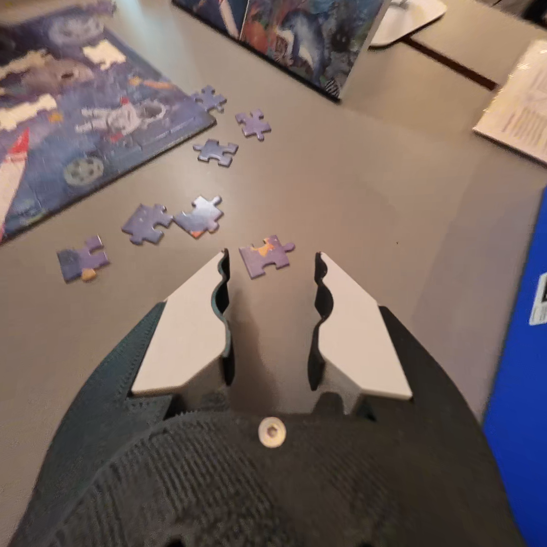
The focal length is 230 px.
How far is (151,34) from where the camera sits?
0.940ft

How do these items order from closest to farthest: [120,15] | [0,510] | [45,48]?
[0,510] < [45,48] < [120,15]

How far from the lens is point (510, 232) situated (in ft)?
0.61

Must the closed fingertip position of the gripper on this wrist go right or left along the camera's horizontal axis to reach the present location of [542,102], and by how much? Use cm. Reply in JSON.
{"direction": "right", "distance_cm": 28.8}

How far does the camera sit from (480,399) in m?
0.14

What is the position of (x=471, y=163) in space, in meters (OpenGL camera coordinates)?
(0.186, 0.103, -0.215)

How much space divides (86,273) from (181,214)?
80 mm

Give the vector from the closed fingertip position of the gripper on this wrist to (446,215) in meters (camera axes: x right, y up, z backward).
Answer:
(0.146, 0.034, -0.041)

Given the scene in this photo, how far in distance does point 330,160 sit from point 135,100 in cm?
21.2

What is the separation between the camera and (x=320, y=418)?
2.06 inches

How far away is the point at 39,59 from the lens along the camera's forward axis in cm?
26.2

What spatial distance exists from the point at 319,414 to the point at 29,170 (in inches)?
11.68

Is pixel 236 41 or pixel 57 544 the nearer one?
pixel 57 544

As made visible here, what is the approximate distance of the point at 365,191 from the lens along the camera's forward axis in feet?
0.66

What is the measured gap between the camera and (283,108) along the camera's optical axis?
24.1 cm

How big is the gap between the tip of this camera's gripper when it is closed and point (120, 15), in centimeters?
41.1

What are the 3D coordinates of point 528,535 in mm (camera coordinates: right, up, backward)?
(98, -100, -88)

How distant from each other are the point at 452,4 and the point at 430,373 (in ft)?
1.74

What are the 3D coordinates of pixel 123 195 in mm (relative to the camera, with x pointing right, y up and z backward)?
(-128, 66, -196)

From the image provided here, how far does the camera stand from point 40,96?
23.8cm

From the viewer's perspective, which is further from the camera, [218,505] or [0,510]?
[0,510]

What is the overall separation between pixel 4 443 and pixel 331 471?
7.62 inches

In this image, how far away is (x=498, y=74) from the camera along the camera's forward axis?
0.873ft

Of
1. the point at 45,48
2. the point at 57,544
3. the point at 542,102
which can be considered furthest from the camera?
the point at 45,48

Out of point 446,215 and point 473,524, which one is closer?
point 473,524

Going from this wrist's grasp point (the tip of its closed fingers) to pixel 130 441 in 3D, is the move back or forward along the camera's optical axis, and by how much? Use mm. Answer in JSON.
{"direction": "back", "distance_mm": 101}

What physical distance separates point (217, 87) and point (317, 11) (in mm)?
119
